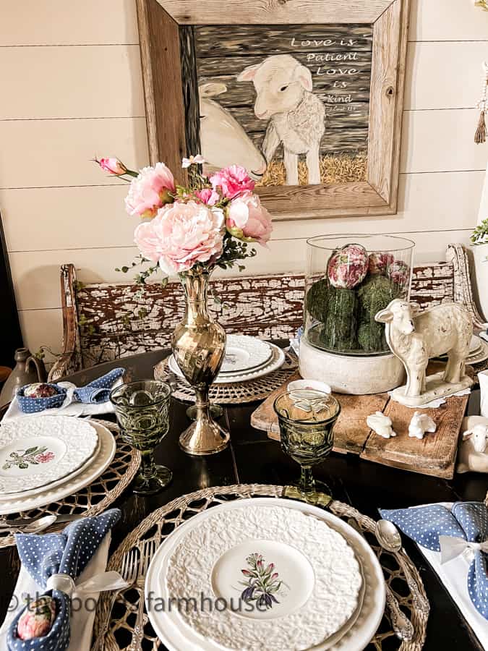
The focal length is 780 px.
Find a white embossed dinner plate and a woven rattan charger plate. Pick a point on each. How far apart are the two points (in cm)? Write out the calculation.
White embossed dinner plate: pixel (243, 375), depth ≈ 187.1 cm
Woven rattan charger plate: pixel (229, 389), depth ≈ 185.1 cm
Difference in the image plane ≈ 4.5 cm
Depth difference = 187.1 - 185.1 = 2.0 cm
Straight-line distance = sqrt(difference in the image plane^2 + depth difference^2) = sqrt(4.5^2 + 2.0^2) = 4.9 cm
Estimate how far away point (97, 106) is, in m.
2.506
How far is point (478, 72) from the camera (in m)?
2.636
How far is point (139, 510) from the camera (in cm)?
141.9
